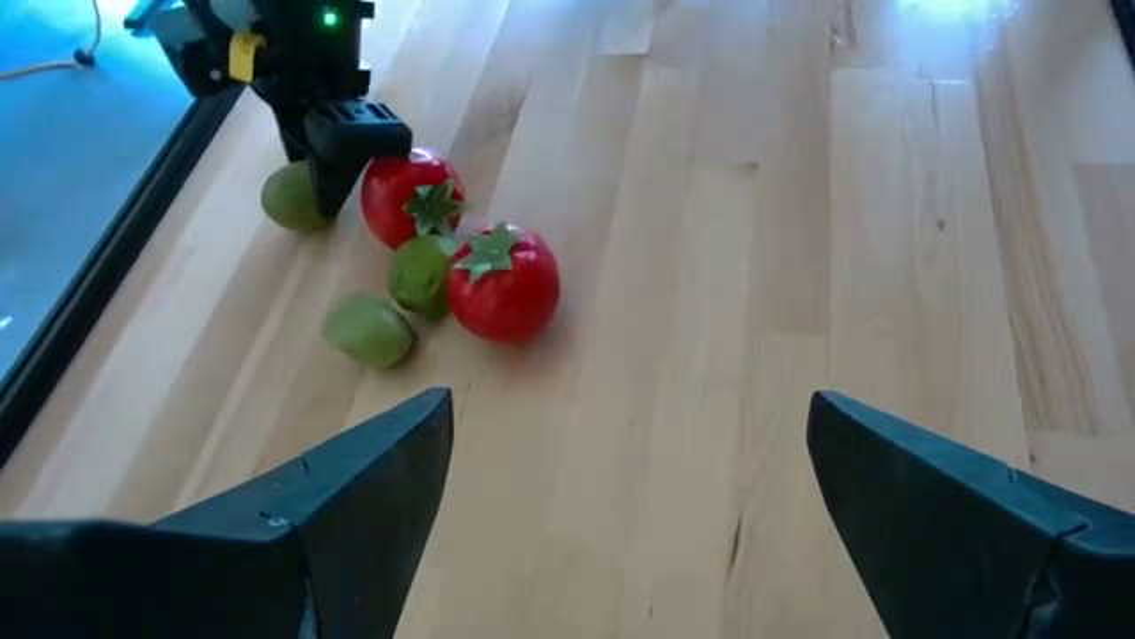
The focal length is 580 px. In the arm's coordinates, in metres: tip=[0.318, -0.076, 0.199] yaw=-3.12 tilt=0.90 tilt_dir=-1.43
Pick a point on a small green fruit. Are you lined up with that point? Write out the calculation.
Small green fruit: at (367, 329)
Going straight down, the gripper lands at: (658, 576)
Gap right in the picture ~ -0.161 m
Gap up in the picture ~ 0.136 m
Picture right, in the arm's axes = (cos(yaw), sin(yaw)) = (cos(-3.12), sin(-3.12)) = (-1.000, -0.022)
Picture up, in the arm's axes = (-sin(yaw), cos(yaw)) = (0.022, -1.000)
Move = gap right * picture right + gap up * picture up = -0.161 * (-1.000, -0.022) + 0.136 * (0.022, -1.000) = (0.164, -0.132) m
Target = tip + move = (0.318, -0.076) + (0.164, -0.132) = (0.482, -0.208) m
Length of the move = sqrt(0.164**2 + (-0.132)**2) = 0.211 m
Lined up (within 0.02 m)? 0.211 >= 0.02, so no
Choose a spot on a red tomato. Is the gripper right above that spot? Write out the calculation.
Red tomato: at (502, 284)
Going straight down, the gripper lands at: (658, 576)
Gap right in the picture ~ -0.072 m
Gap up in the picture ~ 0.143 m
Picture right, in the arm's axes = (cos(yaw), sin(yaw)) = (cos(-3.12), sin(-3.12)) = (-1.000, -0.022)
Picture up, in the arm's axes = (-sin(yaw), cos(yaw)) = (0.022, -1.000)
Move = gap right * picture right + gap up * picture up = -0.072 * (-1.000, -0.022) + 0.143 * (0.022, -1.000) = (0.075, -0.141) m
Target = tip + move = (0.318, -0.076) + (0.075, -0.141) = (0.393, -0.217) m
Length of the move = sqrt(0.075**2 + (-0.141)**2) = 0.160 m
Lined up (within 0.02 m)? 0.160 >= 0.02, so no
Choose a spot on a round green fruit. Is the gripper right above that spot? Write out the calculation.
Round green fruit: at (419, 263)
Going straight down, the gripper lands at: (658, 576)
Gap right in the picture ~ -0.131 m
Gap up in the picture ~ 0.176 m
Picture right, in the arm's axes = (cos(yaw), sin(yaw)) = (cos(-3.12), sin(-3.12)) = (-1.000, -0.022)
Picture up, in the arm's axes = (-sin(yaw), cos(yaw)) = (0.022, -1.000)
Move = gap right * picture right + gap up * picture up = -0.131 * (-1.000, -0.022) + 0.176 * (0.022, -1.000) = (0.135, -0.173) m
Target = tip + move = (0.318, -0.076) + (0.135, -0.173) = (0.453, -0.249) m
Length of the move = sqrt(0.135**2 + (-0.173)**2) = 0.219 m
Lined up (within 0.02 m)? 0.219 >= 0.02, so no
